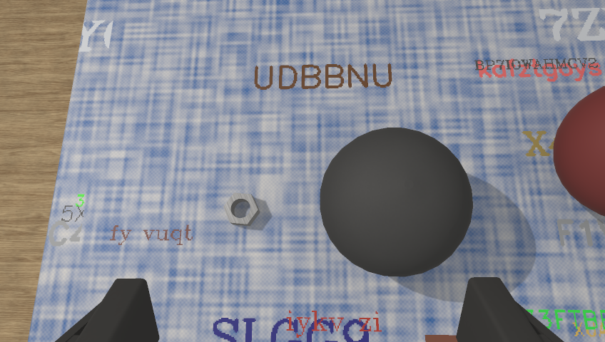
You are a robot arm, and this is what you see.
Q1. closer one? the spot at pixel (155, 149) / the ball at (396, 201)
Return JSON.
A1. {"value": "ball at (396, 201)"}

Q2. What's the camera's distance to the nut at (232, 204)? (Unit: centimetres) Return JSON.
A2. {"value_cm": 20.9}

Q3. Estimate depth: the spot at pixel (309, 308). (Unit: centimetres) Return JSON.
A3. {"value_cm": 19.9}

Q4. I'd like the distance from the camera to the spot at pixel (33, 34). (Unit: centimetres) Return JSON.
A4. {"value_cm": 125.3}

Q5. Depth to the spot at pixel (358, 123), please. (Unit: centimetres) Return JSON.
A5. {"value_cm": 22.4}

